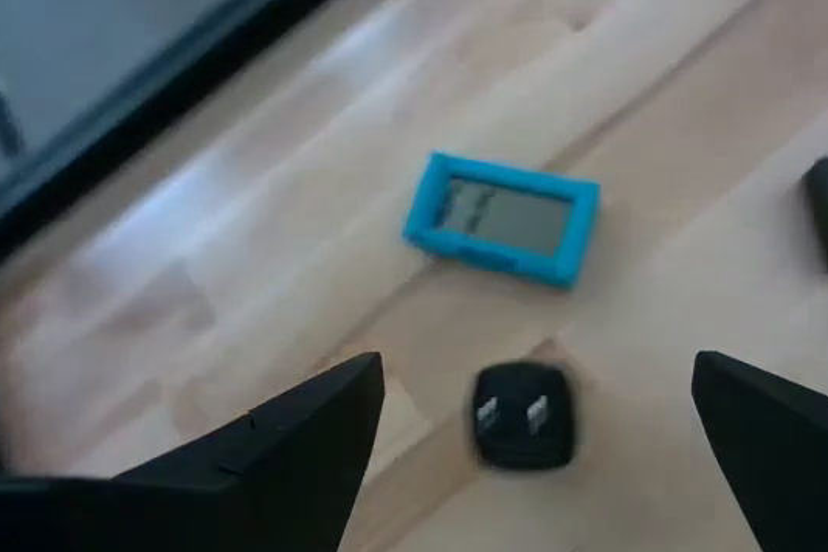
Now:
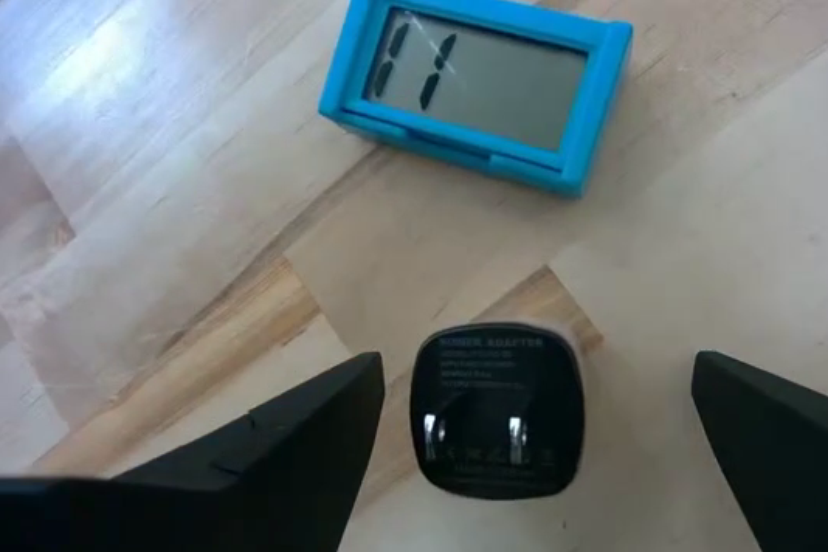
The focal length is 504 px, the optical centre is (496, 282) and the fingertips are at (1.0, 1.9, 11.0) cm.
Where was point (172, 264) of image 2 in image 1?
[290, 341]
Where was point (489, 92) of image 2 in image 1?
[512, 224]
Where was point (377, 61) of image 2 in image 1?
[440, 206]
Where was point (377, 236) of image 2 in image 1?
[434, 319]
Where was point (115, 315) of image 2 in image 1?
[241, 379]
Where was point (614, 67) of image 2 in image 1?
[590, 208]
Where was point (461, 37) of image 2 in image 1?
[494, 193]
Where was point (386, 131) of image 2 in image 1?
[445, 247]
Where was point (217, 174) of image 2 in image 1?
[326, 280]
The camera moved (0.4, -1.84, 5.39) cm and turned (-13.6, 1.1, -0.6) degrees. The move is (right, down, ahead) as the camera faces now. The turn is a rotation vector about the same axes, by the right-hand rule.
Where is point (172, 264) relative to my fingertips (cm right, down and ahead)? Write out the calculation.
Match in image 1: (290, 341)
Lens distortion: small
With the camera's turn undone = (290, 341) rotated by (13.6, -1.1, 0.6) degrees = (278, 219)
Parallax in x = 278 - 172 = 106 px
Pixels from centre = 278 - 496 = -218 px
Depth = (focal length · move right - pixels from centre · move ahead) / parallax = (504 · 0.4 - (-218) · 5.39) / 106 = (201.6 - (-1175.02)) / 106 = 1376.62 / 106 = 13.0 cm
Right of the camera = (x - centre x) · depth / focal length = (172 - 496) · 13.0 / 504 = -8.4 cm
Down from the camera = (y - centre y) · depth / focal length = (264 - 282) · 13.0 / 504 = -0.5 cm
From the fingertips = (right, down, depth) - fingertips = (-8.4, -0.5, 13.0) - (1.0, 1.9, 11.0) = (-9.4, -2.4, 2.0) cm
Between the fingers? no
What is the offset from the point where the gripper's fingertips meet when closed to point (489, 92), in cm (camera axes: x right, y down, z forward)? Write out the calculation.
Match in image 1: (512, 224)
Lens distortion: small, but the parallax is too slight for a reliable depth
Estimated depth ≈ 10.4 cm
Right of the camera = (x - centre x) · depth / focal length = (489 - 496) · 10.4 / 504 = -0.1 cm
Down from the camera = (y - centre y) · depth / focal length = (92 - 282) · 10.4 / 504 = -3.9 cm
From the fingertips = (right, down, depth) - fingertips = (-0.1, -3.9, 10.4) - (1.0, 1.9, 11.0) = (-1.1, -5.8, -0.6) cm
Between the fingers? no
